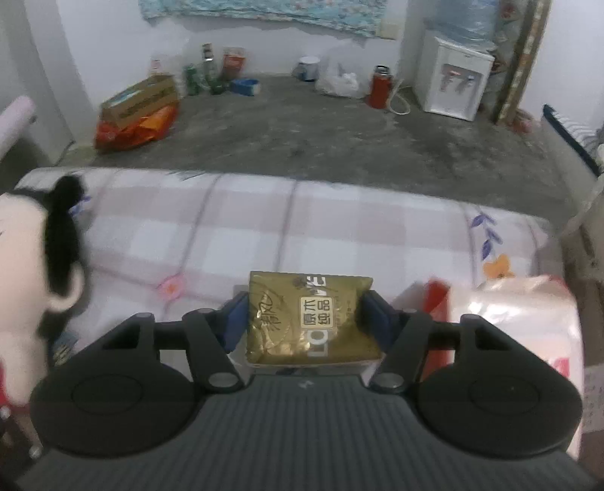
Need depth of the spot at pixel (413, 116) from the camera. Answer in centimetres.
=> About 104.4 centimetres.
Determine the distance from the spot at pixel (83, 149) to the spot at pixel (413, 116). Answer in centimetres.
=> About 153.4 centimetres.
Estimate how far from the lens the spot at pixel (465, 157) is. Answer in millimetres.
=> 891 millimetres, roughly.
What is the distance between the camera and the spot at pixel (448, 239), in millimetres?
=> The depth is 184 millimetres.
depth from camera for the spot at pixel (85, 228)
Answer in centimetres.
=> Close to 19.6 centimetres.
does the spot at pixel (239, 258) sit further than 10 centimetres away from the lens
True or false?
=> True
